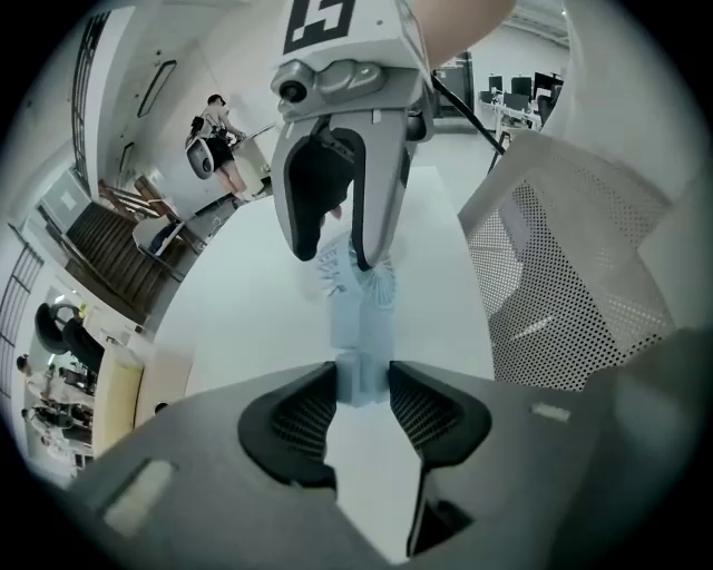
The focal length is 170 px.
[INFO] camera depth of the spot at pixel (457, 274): 6.1 inches.
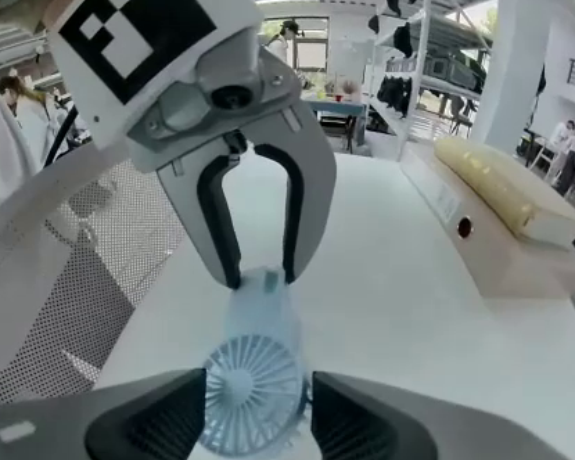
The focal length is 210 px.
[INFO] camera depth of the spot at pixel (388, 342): 5.8 inches.
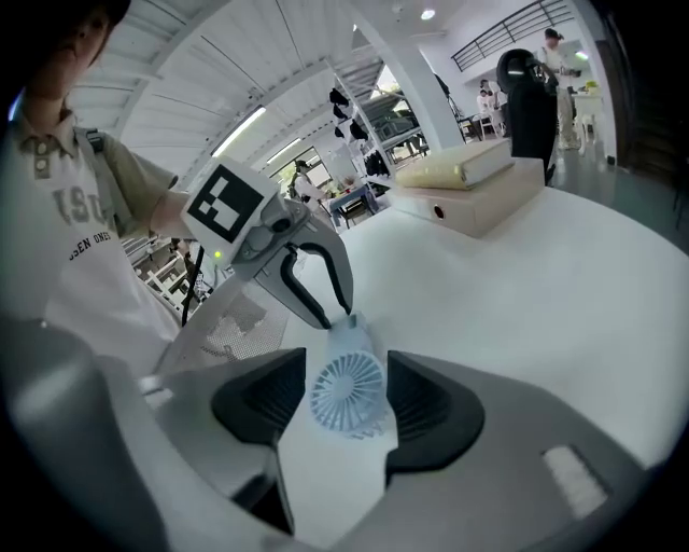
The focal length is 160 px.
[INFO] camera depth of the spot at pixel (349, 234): 19.5 inches.
